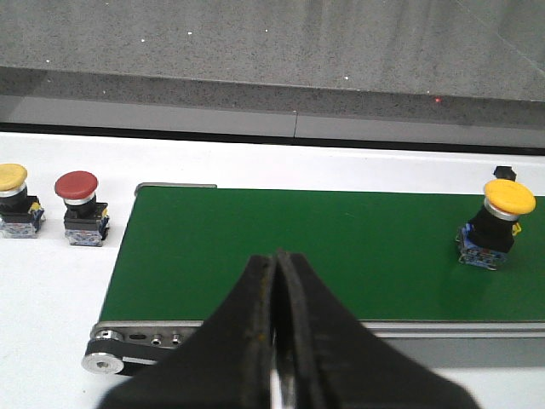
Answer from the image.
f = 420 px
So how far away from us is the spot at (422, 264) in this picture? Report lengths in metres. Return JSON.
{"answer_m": 0.365}
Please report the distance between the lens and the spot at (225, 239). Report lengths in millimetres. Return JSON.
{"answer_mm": 371}
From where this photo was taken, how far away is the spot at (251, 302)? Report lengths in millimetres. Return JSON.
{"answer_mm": 87}
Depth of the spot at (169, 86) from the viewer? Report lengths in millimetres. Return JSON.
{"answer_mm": 544}
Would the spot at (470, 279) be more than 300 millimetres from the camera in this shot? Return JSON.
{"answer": true}
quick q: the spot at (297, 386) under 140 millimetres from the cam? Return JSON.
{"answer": true}
